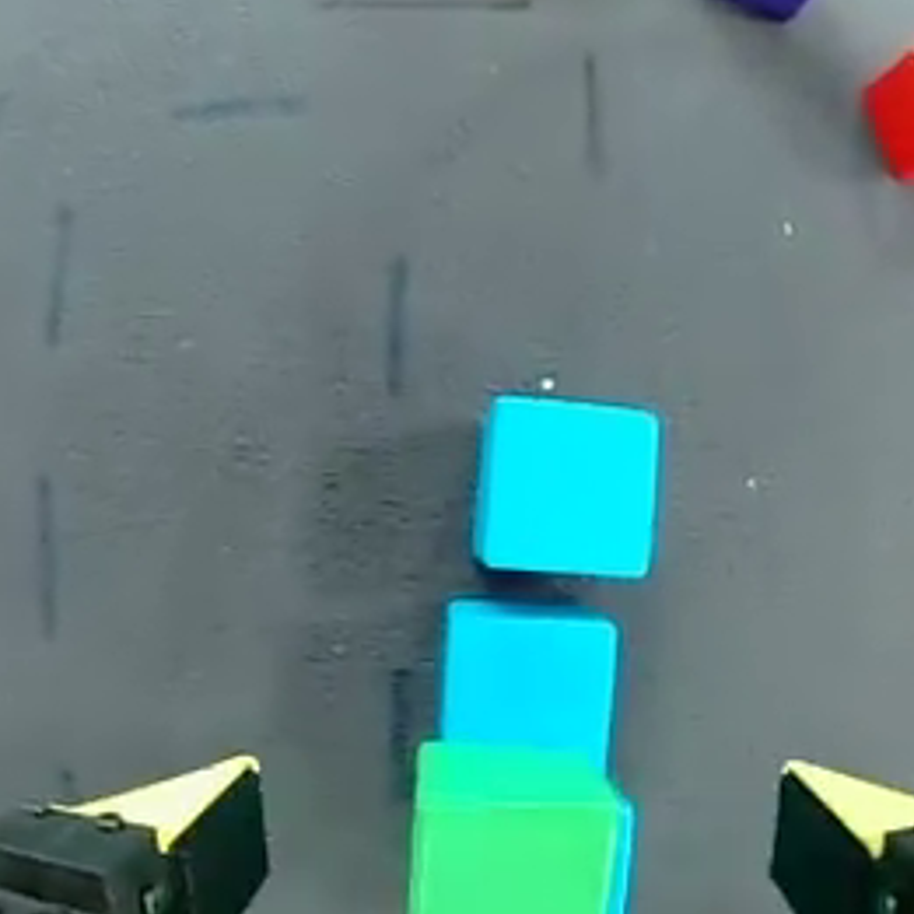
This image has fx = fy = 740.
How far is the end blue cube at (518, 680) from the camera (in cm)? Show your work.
Actual size ≈ 3.1 cm
Endpoints: (442, 672), (616, 692)
Apparent size = √((616 - 442)² + (692 - 672)²) = 175 px
Depth = focal length × actual size / apparent size = 740 × 3.1 / 175 = 13.1 cm
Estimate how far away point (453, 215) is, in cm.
15.9
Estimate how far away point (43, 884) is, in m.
0.063
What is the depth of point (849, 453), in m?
0.169
